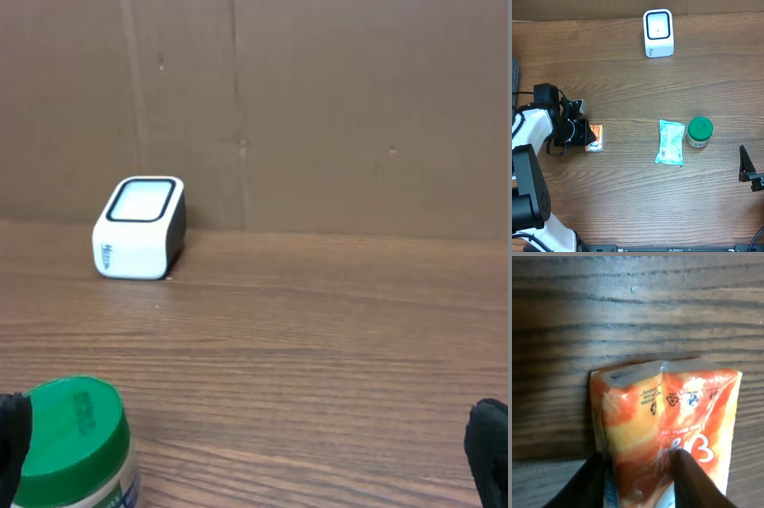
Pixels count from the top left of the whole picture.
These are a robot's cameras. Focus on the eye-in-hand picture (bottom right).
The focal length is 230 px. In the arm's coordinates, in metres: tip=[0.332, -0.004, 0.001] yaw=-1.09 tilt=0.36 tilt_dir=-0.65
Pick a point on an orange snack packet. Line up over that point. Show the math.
Orange snack packet: pixel (685, 417)
Spot straight below the gripper: (634, 462)
Offset right in the image ≈ 0.014 m
Offset up in the image ≈ 0.025 m
Image right, in the arm's axes = (cos(yaw), sin(yaw)) = (cos(-1.09), sin(-1.09)) = (0.462, -0.887)
Image up, in the arm's axes = (-sin(yaw), cos(yaw)) = (0.887, 0.462)
Move = offset right · image right + offset up · image up = 0.014 · (0.462, -0.887) + 0.025 · (0.887, 0.462) = (0.029, -0.001) m
Goal = tip + move = (0.332, -0.004) + (0.029, -0.001) = (0.361, -0.005) m
Distance to move = √(0.029² + (-0.001)²) = 0.029 m
Lined up to begin with (within 0.02 m)? 0.029 ≥ 0.02, so no
